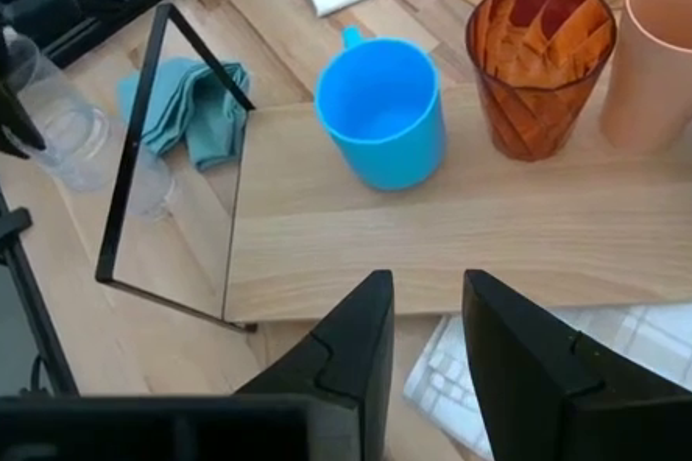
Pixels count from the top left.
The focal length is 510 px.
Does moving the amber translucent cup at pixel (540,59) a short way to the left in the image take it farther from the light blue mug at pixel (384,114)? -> no
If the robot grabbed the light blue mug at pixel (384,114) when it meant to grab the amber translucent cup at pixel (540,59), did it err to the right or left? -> left
